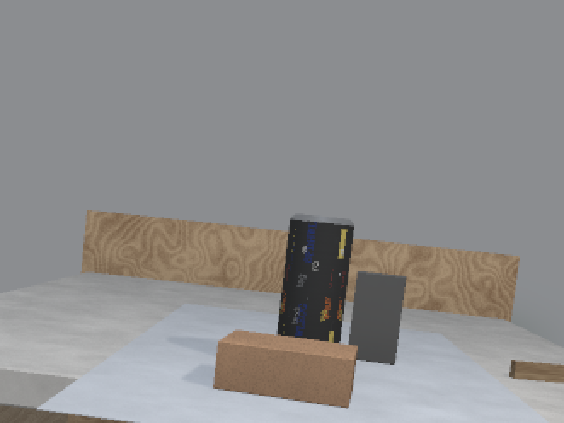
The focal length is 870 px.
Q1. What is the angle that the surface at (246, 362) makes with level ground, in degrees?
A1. 90 degrees

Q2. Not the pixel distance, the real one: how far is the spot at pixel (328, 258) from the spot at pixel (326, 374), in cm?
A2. 11.5 cm

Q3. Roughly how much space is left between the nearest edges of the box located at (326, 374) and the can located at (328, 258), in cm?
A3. 0.7 cm

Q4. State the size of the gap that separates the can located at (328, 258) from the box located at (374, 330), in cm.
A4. 10.5 cm

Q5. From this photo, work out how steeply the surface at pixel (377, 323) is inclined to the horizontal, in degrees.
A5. 90 degrees

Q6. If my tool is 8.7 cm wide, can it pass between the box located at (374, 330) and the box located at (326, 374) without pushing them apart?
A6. yep

